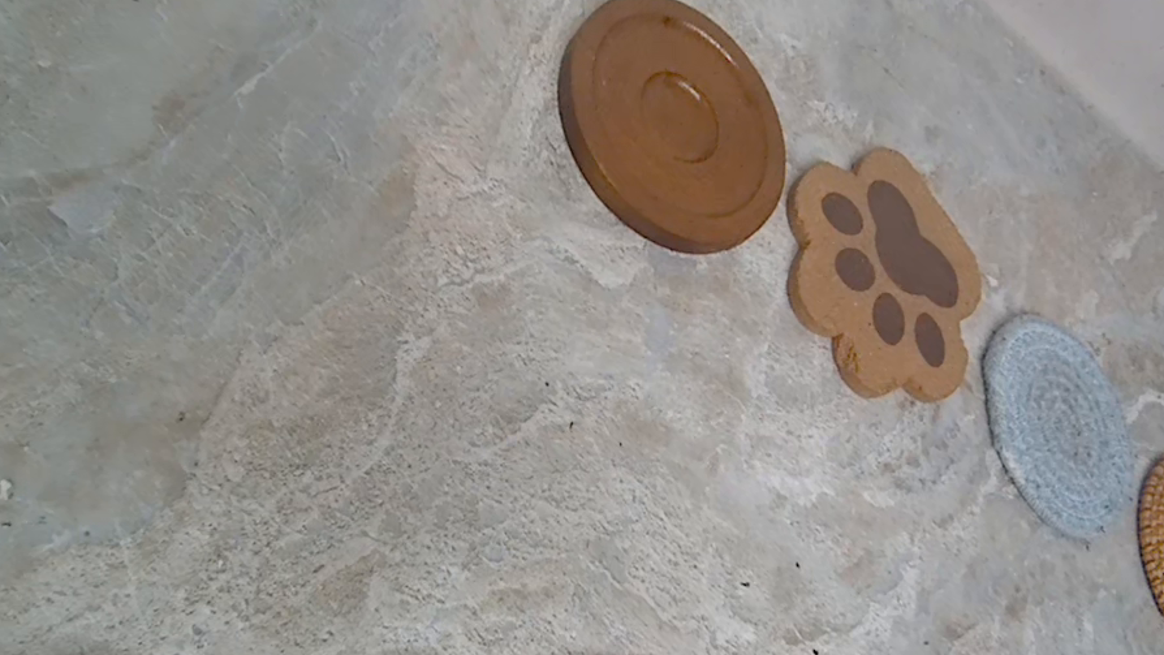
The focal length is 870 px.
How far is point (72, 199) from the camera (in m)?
0.257
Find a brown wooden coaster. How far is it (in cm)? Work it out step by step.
Position in the image: (667, 112)
Edges: (588, 17), (753, 232)
Span in the image = √((753 - 588)² + (232 - 17)²) = 271 px
Physical span ≈ 10.9 cm
Distance = focal length × physical span / span in the image = 870 × 10.9 / 271 = 35.0 cm
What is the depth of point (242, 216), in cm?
27.9
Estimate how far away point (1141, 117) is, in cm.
59.7
